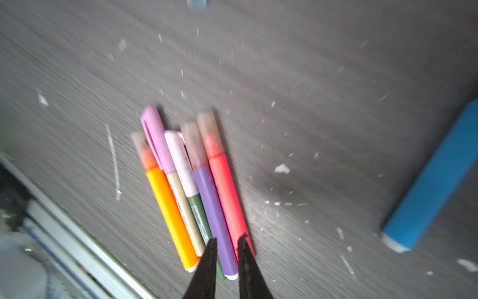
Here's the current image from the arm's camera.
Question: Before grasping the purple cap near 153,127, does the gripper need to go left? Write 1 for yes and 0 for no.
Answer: 1

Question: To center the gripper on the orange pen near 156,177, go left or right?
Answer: left

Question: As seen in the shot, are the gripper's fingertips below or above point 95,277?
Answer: above

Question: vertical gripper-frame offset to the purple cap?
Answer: up 3.8 cm

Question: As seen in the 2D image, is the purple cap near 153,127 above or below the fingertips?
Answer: above

